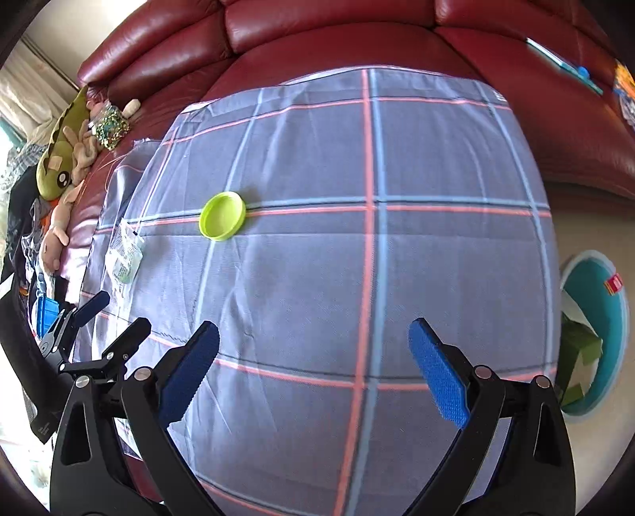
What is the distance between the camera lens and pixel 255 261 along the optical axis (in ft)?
0.744

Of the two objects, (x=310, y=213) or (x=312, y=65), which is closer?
(x=310, y=213)

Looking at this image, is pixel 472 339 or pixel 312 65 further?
pixel 312 65

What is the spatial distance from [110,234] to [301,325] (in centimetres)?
45.7

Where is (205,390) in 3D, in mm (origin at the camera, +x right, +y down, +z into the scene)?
(-107, 133, 198)

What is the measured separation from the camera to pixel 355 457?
147mm

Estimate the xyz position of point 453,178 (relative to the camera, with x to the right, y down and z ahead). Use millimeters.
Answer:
(135, -75, 199)

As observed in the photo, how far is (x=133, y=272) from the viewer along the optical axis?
0.264 m

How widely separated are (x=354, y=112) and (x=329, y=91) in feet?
0.206

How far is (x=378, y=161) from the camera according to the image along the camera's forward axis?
0.226m

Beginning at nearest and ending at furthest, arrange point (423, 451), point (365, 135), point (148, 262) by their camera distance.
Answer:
point (423, 451) < point (365, 135) < point (148, 262)

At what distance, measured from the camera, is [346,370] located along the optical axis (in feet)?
0.572

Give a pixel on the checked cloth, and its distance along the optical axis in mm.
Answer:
[357,278], 196 mm

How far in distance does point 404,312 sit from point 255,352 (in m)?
0.130

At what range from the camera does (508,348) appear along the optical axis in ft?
0.461

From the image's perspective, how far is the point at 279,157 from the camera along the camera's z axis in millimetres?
263

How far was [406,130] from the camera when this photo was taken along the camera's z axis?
0.757 feet

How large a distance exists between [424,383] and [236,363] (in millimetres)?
161

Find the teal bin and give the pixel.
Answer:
(599, 334)
